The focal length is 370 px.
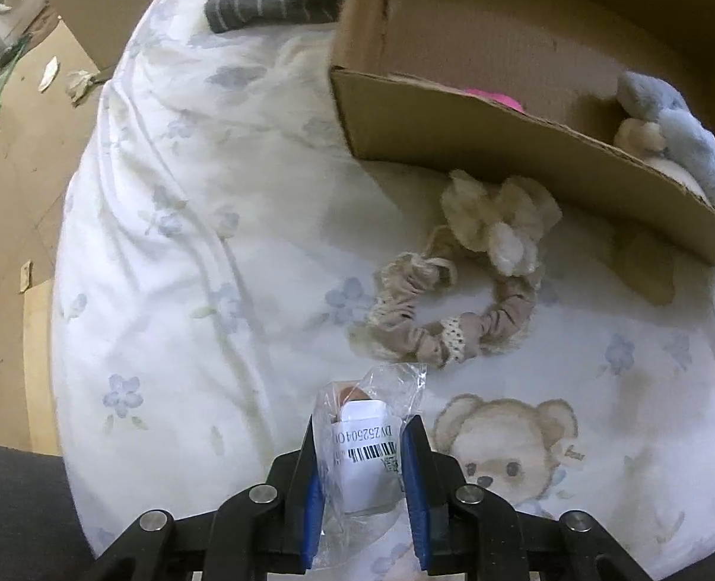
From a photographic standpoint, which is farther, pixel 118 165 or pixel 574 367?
pixel 118 165

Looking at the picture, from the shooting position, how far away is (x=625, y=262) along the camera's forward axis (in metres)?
0.166

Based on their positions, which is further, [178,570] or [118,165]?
[118,165]

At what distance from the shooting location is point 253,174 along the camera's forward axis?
0.561ft

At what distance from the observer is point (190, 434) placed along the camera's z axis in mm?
138

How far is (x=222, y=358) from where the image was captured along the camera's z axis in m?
0.148

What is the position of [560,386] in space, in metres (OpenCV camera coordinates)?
(0.095, 0.043, 0.148)

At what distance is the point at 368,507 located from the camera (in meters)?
0.096

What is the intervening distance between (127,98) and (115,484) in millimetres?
244

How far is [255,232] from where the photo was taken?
16.3cm

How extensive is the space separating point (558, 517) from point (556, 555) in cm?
10.2

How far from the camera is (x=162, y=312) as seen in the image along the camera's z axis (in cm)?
15.4

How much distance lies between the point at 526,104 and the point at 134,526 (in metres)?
0.244

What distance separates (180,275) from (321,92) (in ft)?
0.412

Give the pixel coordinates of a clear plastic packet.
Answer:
(369,428)

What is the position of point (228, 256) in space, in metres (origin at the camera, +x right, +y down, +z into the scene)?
(-0.059, -0.016, 0.160)

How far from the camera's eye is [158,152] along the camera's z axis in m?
0.178

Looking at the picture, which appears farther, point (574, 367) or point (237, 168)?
point (237, 168)
